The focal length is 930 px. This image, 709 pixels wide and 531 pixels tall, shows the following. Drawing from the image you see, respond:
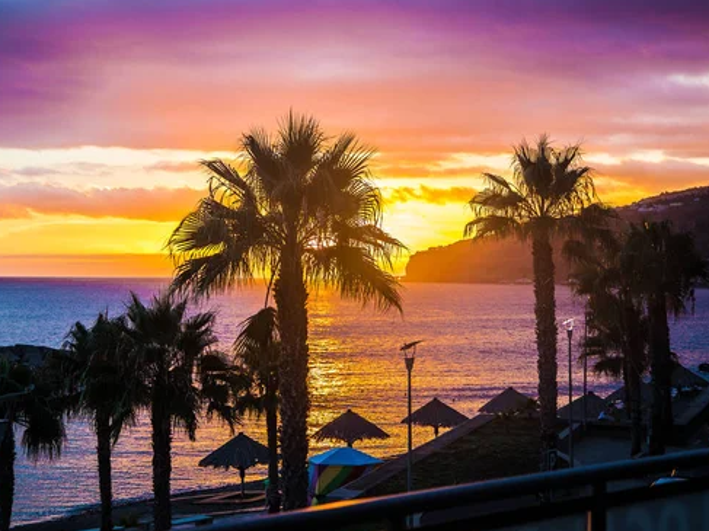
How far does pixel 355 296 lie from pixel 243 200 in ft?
9.00

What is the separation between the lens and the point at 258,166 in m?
16.9

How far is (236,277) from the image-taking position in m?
17.2

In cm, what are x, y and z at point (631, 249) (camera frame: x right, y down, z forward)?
(1075, -62, 3644)

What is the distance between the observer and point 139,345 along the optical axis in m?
22.3

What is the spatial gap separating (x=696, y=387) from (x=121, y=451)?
38698 millimetres

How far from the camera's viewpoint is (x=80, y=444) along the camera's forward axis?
198ft

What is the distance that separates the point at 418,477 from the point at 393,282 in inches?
485

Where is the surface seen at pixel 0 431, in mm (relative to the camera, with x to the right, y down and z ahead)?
(-8355, 3921, 21652)

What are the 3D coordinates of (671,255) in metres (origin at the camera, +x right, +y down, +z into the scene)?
(12.52, -0.40, 37.07)

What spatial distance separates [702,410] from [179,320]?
29.8m

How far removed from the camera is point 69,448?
58528 millimetres

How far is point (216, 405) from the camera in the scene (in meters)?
23.3

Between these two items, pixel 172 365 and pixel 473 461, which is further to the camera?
pixel 473 461

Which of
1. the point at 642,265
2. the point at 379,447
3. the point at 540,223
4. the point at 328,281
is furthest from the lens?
the point at 379,447

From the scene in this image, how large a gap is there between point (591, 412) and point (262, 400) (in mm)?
24136

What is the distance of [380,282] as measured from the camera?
17231mm

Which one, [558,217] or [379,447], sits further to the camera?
[379,447]

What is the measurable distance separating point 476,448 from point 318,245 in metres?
17.3

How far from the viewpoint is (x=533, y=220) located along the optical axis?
2837 cm

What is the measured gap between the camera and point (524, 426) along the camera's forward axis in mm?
37245

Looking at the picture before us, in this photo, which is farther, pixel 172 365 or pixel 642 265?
pixel 642 265

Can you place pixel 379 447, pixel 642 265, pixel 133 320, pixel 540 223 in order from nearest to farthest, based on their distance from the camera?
1. pixel 133 320
2. pixel 540 223
3. pixel 642 265
4. pixel 379 447
